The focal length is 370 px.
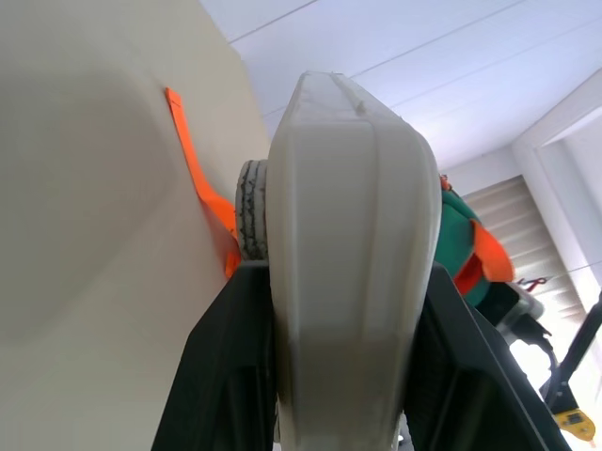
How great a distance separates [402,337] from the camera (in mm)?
60

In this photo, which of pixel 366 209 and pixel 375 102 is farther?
pixel 375 102

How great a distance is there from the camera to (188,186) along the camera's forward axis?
307mm

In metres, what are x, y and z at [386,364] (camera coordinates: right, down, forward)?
(0.014, 0.023, 0.063)

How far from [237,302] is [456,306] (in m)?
0.038

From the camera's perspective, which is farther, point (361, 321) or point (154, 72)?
point (154, 72)

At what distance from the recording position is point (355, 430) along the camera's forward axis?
70 mm

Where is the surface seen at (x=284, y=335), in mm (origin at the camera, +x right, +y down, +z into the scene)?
(-3, 18, 62)

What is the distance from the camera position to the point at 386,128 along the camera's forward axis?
2.28 inches

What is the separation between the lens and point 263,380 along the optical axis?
5.5 centimetres

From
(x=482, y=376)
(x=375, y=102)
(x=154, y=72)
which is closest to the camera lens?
(x=482, y=376)

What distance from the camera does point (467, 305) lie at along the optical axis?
0.065 metres

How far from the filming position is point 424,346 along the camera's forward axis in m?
0.060

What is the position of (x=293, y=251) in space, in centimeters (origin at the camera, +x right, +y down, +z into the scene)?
(-0.1, 0.4, 5.6)

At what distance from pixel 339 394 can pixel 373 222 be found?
32 millimetres

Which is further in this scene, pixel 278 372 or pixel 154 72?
pixel 154 72

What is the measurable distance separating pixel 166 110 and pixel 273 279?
0.964ft

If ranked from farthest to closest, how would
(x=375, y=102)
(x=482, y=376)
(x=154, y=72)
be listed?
(x=154, y=72) → (x=375, y=102) → (x=482, y=376)

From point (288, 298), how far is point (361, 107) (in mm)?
38

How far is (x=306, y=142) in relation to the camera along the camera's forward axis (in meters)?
0.057

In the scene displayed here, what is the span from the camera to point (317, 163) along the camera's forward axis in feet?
0.183
